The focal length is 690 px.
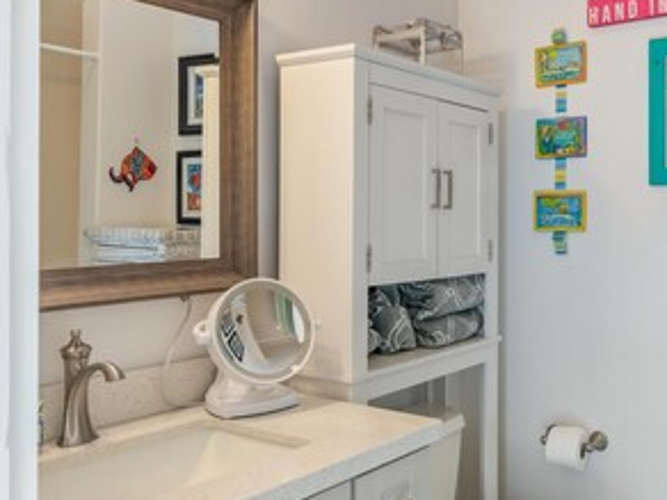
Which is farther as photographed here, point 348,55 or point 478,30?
point 478,30

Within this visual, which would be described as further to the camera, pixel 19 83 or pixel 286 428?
pixel 286 428

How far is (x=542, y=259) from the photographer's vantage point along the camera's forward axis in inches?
88.5

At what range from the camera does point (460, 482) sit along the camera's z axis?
7.62 feet

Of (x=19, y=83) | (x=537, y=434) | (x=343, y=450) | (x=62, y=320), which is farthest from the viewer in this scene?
(x=537, y=434)

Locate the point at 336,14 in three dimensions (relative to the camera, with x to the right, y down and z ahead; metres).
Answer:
(0.03, -0.68, 2.08)

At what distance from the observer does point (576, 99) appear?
2.15 meters

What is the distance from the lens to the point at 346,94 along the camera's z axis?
1.70 m

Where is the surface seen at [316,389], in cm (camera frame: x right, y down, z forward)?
(-3, 35, 177)

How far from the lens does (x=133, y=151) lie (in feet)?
5.51

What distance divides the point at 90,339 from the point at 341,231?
59cm

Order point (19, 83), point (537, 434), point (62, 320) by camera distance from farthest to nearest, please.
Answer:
point (537, 434) → point (62, 320) → point (19, 83)

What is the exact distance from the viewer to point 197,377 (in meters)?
1.76

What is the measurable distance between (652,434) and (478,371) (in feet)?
1.95

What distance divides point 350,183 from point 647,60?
1.05 meters

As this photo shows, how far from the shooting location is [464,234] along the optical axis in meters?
2.05

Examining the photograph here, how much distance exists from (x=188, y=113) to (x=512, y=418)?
143 centimetres

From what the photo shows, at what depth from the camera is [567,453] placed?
202cm

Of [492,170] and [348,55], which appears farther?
[492,170]

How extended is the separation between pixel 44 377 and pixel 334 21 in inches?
47.9

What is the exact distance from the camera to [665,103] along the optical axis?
1936 millimetres

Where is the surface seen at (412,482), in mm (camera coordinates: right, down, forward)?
(167, 489, 1416)

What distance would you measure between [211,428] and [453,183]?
0.95 metres
